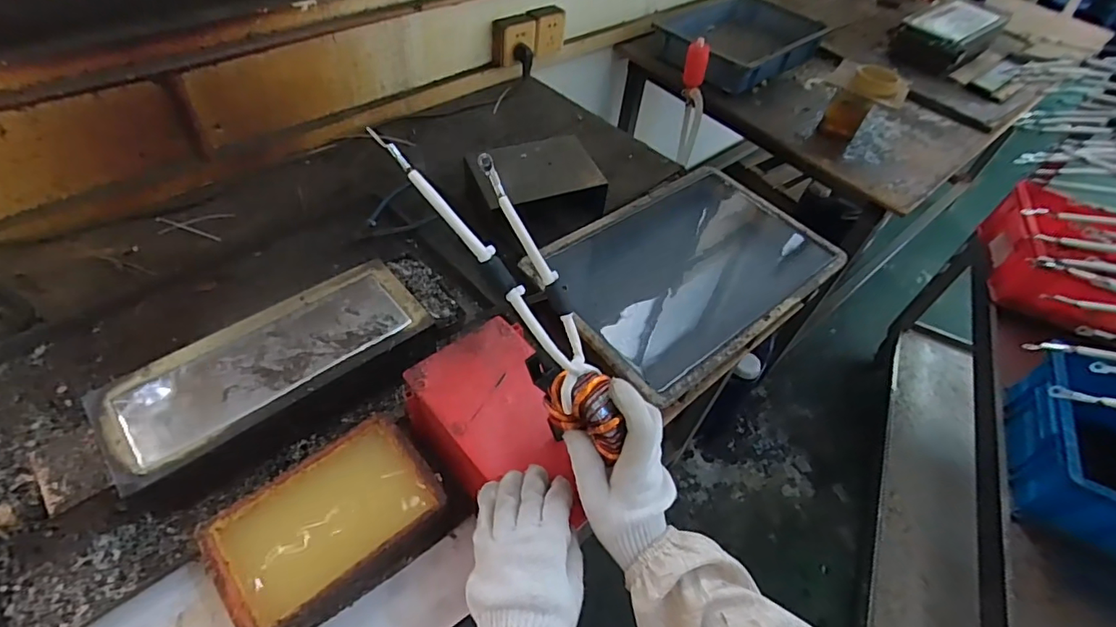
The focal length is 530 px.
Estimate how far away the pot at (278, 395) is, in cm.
63.0
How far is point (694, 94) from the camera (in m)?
1.250
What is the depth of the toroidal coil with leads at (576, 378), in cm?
43.4
